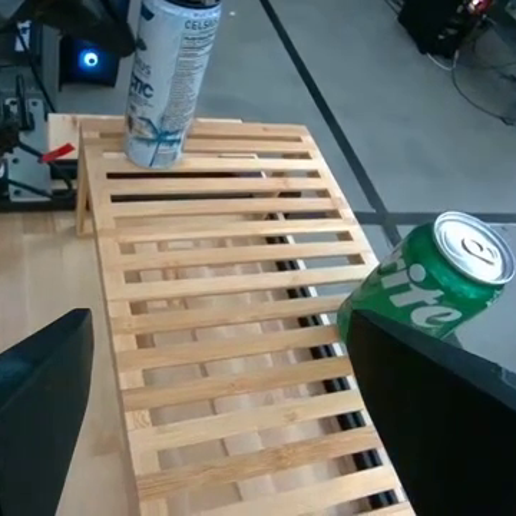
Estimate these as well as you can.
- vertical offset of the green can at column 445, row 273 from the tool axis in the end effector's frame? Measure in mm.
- The TCP, moving up or down in the gripper's own frame to center on the green can at column 445, row 273, needs to go 52 millimeters down.
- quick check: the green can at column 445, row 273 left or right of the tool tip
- The green can at column 445, row 273 lies to the gripper's right.
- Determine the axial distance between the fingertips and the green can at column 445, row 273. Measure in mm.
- In the pointing direction, the distance still to close between the jaws and the green can at column 445, row 273 is 160 millimeters.
